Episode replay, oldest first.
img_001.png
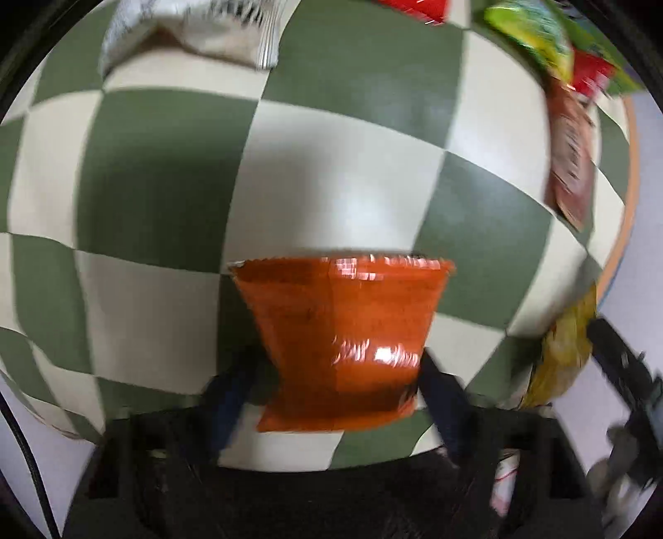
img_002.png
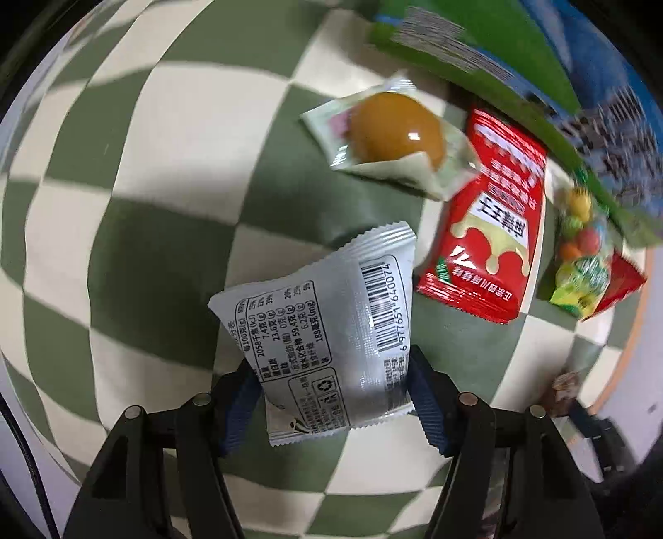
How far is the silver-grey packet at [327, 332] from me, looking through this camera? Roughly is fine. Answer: The depth of the silver-grey packet at [327, 332] is 90 millimeters.
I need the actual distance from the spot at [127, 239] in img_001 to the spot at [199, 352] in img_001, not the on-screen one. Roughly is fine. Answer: The distance separating the spot at [127, 239] in img_001 and the spot at [199, 352] in img_001 is roughly 62 millimeters.
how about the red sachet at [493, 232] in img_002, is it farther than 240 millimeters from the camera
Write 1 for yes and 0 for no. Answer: 0
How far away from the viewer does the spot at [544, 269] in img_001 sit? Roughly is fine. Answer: Relative to the camera, the spot at [544, 269] in img_001 sits at a depth of 104 millimeters.
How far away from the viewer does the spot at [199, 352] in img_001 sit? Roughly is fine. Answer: The spot at [199, 352] in img_001 appears at a camera distance of 108 millimeters.
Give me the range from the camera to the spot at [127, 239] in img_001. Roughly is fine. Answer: The range from the camera to the spot at [127, 239] in img_001 is 80 millimeters.
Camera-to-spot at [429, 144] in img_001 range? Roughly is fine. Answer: The spot at [429, 144] in img_001 appears at a camera distance of 80 millimeters.
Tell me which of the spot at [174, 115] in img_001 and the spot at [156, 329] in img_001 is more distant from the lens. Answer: Of the spot at [174, 115] in img_001 and the spot at [156, 329] in img_001, the camera is farther from the spot at [156, 329] in img_001.
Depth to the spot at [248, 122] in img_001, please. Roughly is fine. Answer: Along the camera's viewing axis, the spot at [248, 122] in img_001 is 74 millimeters out.
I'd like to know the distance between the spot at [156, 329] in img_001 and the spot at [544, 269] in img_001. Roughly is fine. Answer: The spot at [156, 329] in img_001 and the spot at [544, 269] in img_001 sit about 203 millimeters from each other.
